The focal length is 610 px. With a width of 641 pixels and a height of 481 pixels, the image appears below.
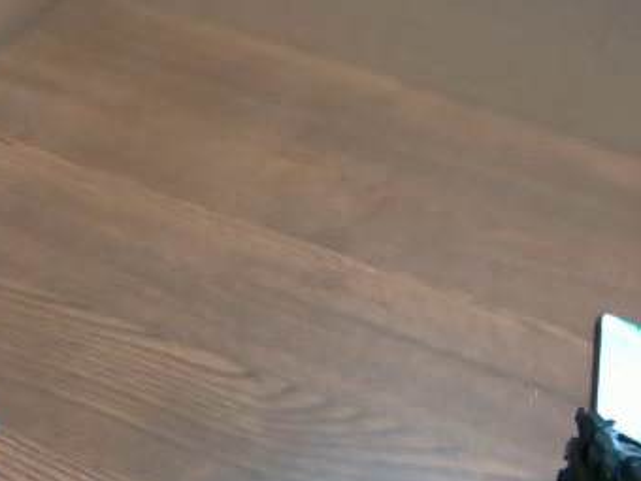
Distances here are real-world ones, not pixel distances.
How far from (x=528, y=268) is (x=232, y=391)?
0.35 metres

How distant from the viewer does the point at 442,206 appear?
71.0 centimetres

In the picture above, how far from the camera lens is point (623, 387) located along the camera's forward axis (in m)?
0.57

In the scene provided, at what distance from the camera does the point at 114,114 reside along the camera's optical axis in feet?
2.32

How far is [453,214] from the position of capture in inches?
27.71

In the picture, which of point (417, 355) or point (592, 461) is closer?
point (592, 461)

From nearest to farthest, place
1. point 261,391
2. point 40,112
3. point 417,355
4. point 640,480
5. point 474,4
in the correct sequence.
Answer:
point 640,480 → point 261,391 → point 417,355 → point 40,112 → point 474,4

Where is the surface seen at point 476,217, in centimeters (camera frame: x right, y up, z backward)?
(17.6, 2.6, -70.9)

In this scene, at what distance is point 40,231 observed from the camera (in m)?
0.57

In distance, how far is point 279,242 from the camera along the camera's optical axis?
0.62 meters

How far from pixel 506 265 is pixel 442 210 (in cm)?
9.4

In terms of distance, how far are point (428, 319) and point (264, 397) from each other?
0.593 ft

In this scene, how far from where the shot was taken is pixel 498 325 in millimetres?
600

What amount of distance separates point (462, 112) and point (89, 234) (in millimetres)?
535

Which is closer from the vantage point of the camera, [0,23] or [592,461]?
[592,461]

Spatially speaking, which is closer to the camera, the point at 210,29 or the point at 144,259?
the point at 144,259

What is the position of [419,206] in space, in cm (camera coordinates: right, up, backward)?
(11.1, 3.9, -70.2)

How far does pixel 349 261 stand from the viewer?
62.0cm

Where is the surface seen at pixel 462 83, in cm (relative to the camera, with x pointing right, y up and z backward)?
(19.9, 22.1, -87.4)

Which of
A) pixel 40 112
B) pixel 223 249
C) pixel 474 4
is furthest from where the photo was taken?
pixel 474 4

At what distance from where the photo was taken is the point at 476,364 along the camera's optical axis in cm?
56.2

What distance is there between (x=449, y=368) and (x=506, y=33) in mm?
484

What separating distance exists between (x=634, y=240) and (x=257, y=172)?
1.465 ft
